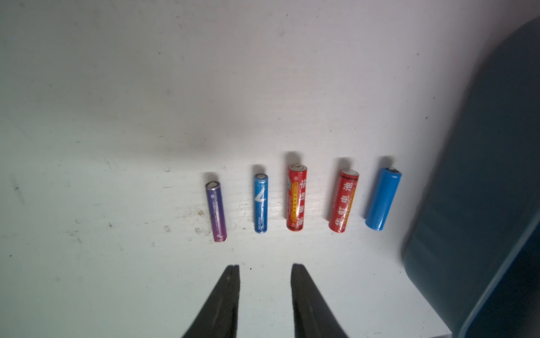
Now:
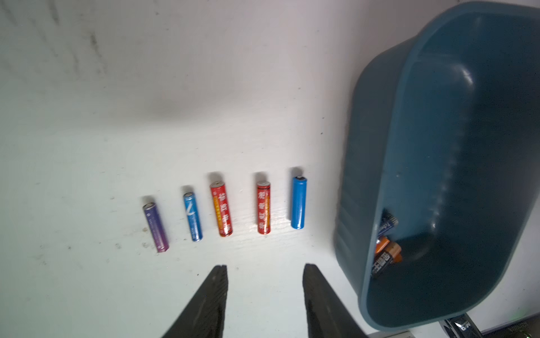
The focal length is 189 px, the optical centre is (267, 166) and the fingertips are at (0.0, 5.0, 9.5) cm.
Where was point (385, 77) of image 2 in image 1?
out of view
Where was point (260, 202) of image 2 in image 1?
[343, 195]
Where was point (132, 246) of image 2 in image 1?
[182, 230]
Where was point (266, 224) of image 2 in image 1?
[343, 222]
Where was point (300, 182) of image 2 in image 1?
[393, 175]
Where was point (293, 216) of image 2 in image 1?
[371, 214]
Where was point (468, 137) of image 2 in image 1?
out of view
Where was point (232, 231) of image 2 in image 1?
[303, 225]
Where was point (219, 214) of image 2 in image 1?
[296, 204]
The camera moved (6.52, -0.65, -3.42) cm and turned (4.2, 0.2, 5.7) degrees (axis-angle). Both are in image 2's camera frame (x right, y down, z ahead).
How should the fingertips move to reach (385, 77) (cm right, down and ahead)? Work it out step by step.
Same point in image 1: out of view, so can't triangulate
Depth ≈ 12.6 cm
Right of the camera ≈ 7.9 cm
Down from the camera ≈ -5.6 cm
From the fingertips = (right, down, depth) - fingertips = (7.9, -5.6, 12.6) - (0.0, 5.0, 9.5) = (7.9, -10.6, 3.1) cm
Between the fingers? no
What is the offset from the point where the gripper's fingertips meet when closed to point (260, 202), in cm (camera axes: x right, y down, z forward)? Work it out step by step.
Same point in image 1: (343, 195)
Lens distortion: small
With the camera's turn undone = (343, 195) rotated by (-4.2, -0.2, -5.7) degrees = (346, 201)
Disparity in x = 346 - 260 = 86 px
Pixels from centre = 346 - 267 = 79 px
Depth = (focal length * move right - pixels from centre * move ahead) / disparity = (189 * 6.52 - 79 * (-3.42)) / 86 = (1232.28 - (-270.18)) / 86 = 1502.46 / 86 = 17.5 cm
Right of the camera ≈ -0.7 cm
Down from the camera ≈ 3.1 cm
From the fingertips = (right, down, depth) - fingertips = (-0.7, 3.1, 17.5) - (0.0, 5.0, 9.5) = (-0.7, -1.9, 8.0) cm
Between the fingers? no
